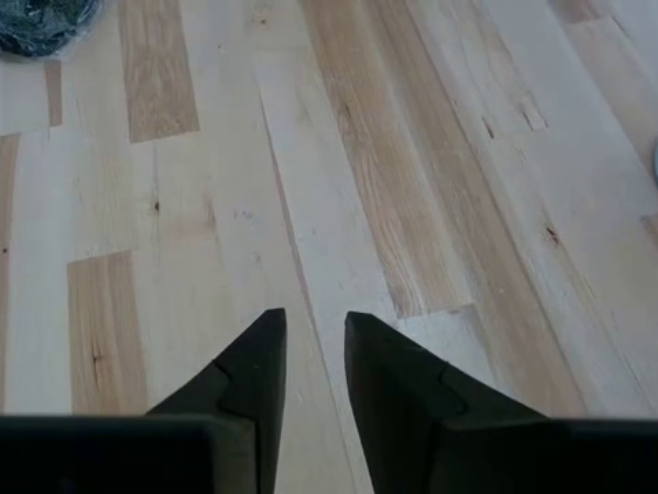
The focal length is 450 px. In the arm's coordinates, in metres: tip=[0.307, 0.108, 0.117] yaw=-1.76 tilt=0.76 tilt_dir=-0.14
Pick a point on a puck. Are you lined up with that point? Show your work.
Puck: pixel (39, 25)
Spot straight below the gripper: (306, 384)
Offset right in the image: about -0.188 m
Offset up in the image: about 0.246 m
Image right, in the arm's axes = (cos(yaw), sin(yaw)) = (cos(-1.76), sin(-1.76)) = (-0.188, -0.982)
Image up, in the arm's axes = (-sin(yaw), cos(yaw)) = (0.982, -0.188)
Move = offset right * image right + offset up * image up = -0.188 * (-0.188, -0.982) + 0.246 * (0.982, -0.188) = (0.277, 0.138) m
New position = tip + move = (0.307, 0.108) + (0.277, 0.138) = (0.584, 0.246) m
Length of the move = sqrt(0.277^2 + 0.138^2) = 0.309 m
Lined up (within 0.02 m)? 0.309 >= 0.02, so no
